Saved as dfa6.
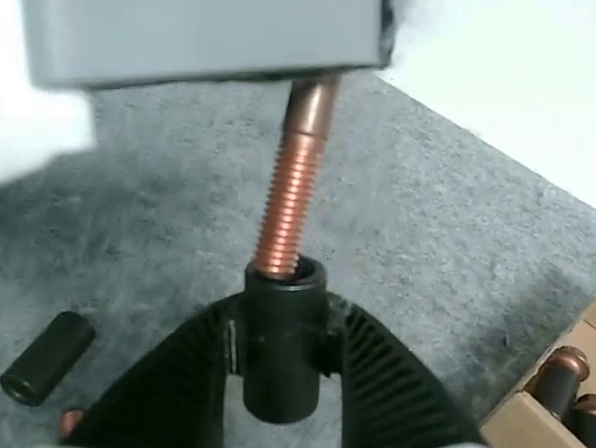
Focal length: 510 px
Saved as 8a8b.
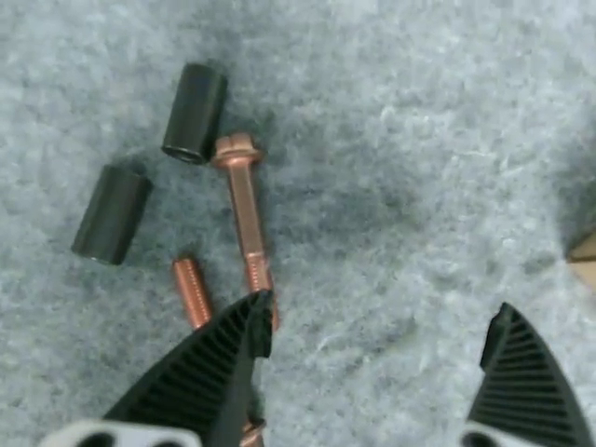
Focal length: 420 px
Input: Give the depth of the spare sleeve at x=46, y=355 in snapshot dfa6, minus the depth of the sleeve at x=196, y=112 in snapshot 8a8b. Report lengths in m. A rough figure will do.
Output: 0.04 m
